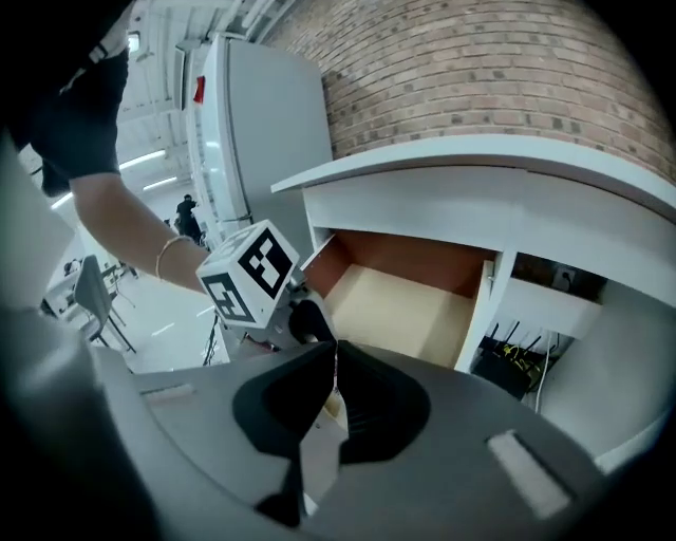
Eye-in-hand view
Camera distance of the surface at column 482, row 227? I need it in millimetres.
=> roughly 122 mm
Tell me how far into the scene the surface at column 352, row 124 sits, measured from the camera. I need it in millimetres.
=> roughly 666 mm
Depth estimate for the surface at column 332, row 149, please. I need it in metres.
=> roughly 0.819 m
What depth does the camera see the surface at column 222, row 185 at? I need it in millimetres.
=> roughly 525 mm
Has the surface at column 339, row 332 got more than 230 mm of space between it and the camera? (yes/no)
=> yes
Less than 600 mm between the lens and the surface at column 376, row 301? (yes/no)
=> yes
